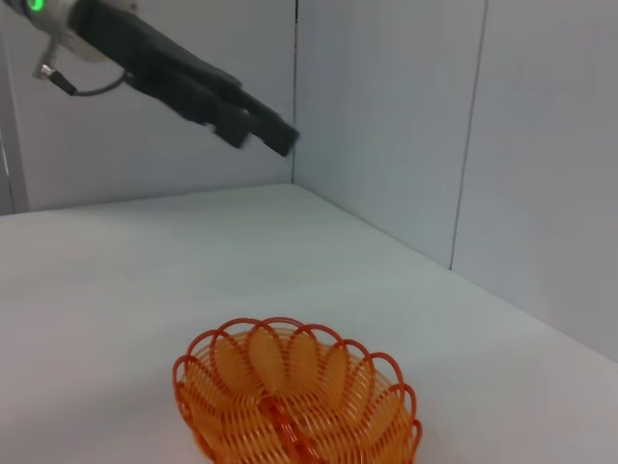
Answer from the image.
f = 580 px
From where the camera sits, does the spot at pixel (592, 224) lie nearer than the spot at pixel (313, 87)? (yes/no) Yes
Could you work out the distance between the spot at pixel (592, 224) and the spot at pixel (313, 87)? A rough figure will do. 49 cm
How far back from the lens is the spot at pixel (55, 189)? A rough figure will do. 80 cm
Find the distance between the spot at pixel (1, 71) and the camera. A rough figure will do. 74 cm
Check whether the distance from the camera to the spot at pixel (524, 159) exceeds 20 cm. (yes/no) Yes
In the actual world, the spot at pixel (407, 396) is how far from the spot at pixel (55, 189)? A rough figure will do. 59 cm
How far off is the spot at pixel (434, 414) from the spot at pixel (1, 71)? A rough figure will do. 66 cm
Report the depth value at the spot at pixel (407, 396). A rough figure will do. 42 cm
